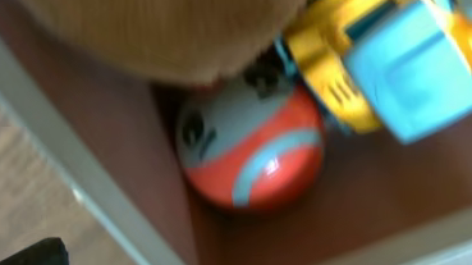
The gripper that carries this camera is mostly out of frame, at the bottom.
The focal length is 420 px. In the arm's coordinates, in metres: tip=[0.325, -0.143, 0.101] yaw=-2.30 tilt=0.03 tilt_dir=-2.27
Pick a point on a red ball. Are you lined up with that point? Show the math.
Red ball: at (251, 128)
Spot straight below the gripper: (267, 141)
Error right in the picture ≈ -0.005 m
Error up in the picture ≈ 0.005 m
Picture right, in the arm's axes = (cos(yaw), sin(yaw)) = (cos(-2.30), sin(-2.30)) = (-0.666, -0.746)
Picture up, in the arm's axes = (-sin(yaw), cos(yaw)) = (0.746, -0.666)
Move = error right × picture right + error up × picture up = -0.005 × (-0.666, -0.746) + 0.005 × (0.746, -0.666) = (0.007, 0.000) m
Target = tip + move = (0.325, -0.143) + (0.007, 0.000) = (0.332, -0.143) m
Length of the move = √(0.007² + 0.000²) = 0.007 m
Lined up (within 0.02 m)? 0.007 < 0.02, so yes
